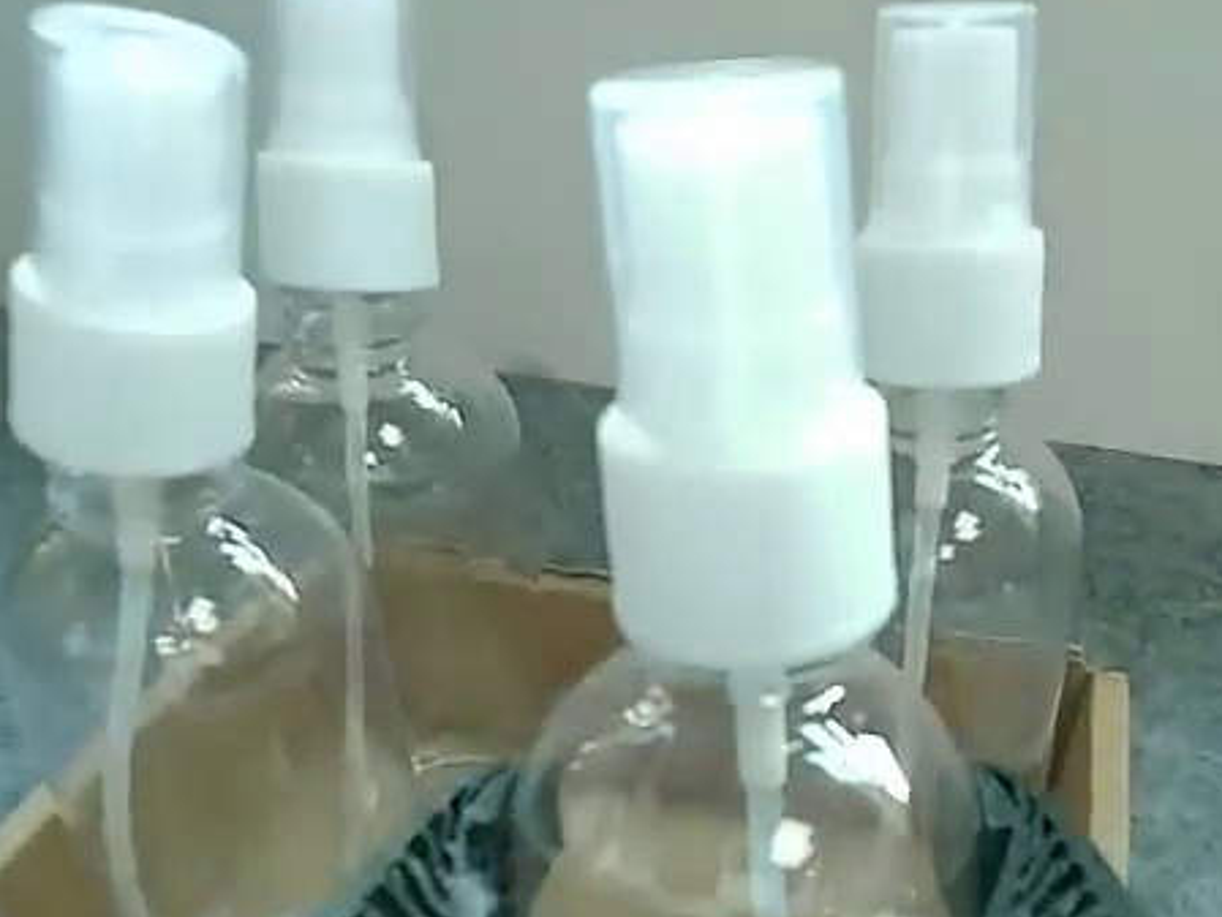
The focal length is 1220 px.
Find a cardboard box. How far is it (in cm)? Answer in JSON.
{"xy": [491, 646], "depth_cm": 23.6}
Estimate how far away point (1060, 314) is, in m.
0.338
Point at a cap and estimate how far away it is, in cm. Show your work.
Location: (134, 308)
Endpoints: (131, 12), (131, 474)
Apparent size = 474 - 12 = 462 px
Real size ≈ 4.4 cm
Distance from the camera = focal length · real size / apparent size = 1220 · 4.4 / 462 = 11.6 cm
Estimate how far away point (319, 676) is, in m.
0.151
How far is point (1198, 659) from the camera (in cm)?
27.5
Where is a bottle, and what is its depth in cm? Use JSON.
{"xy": [951, 251], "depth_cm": 13.8}
